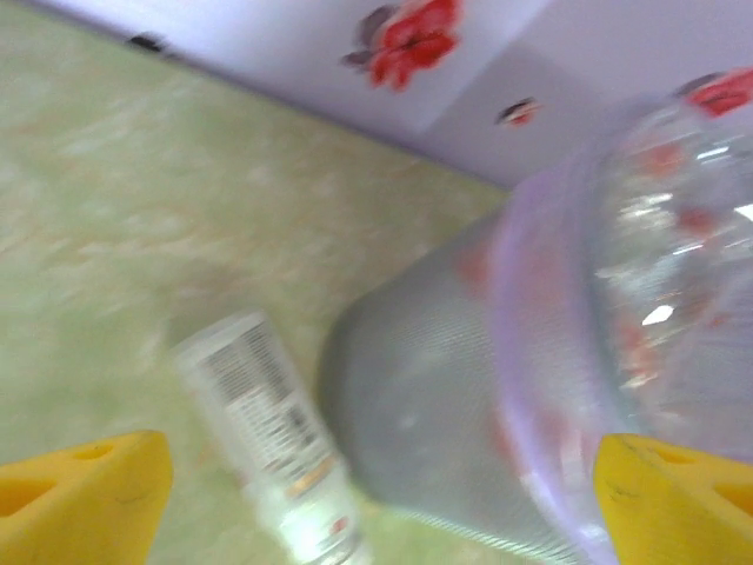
What's the vertical direction in the image for the gripper to approach the white-label bottle?

down

Is the white-label bottle found to the left or right of the bin seen at (424, 400) in this wrist-cam image?

left

